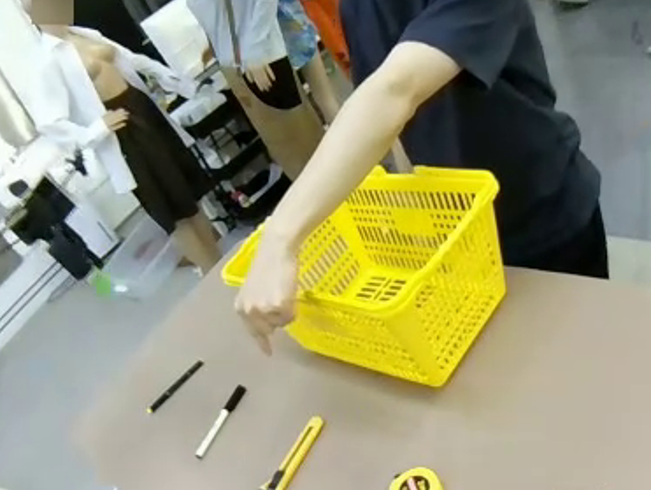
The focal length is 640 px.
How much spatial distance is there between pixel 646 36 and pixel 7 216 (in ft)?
12.365

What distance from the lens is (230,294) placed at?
1.262 m

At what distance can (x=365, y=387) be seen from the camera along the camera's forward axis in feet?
2.863

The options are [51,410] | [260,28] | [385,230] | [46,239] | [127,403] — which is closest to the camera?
[46,239]

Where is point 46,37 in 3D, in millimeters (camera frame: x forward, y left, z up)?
(2339, 1145, 855)

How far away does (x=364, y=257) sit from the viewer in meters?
1.062

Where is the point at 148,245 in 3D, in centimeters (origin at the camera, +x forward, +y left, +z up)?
(379.4, 108.5, 1.5)

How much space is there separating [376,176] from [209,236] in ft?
6.575

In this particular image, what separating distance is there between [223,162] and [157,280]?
0.777 m

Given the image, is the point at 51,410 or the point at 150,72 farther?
the point at 51,410

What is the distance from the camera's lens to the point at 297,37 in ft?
8.206

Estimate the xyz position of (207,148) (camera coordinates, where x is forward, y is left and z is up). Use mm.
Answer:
(3311, 625, 514)

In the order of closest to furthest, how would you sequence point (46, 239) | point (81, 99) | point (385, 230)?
point (46, 239) < point (385, 230) < point (81, 99)

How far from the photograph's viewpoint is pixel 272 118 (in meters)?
2.369

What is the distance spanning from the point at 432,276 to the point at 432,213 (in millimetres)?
209

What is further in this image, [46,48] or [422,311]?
[46,48]

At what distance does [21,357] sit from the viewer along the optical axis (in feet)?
12.401

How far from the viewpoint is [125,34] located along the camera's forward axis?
427.7cm

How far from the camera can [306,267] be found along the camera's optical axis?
100.1 centimetres

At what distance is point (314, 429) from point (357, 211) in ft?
1.171

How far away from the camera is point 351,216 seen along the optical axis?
3.381 ft

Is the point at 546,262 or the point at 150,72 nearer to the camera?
the point at 546,262

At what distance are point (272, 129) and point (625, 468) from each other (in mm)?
2021
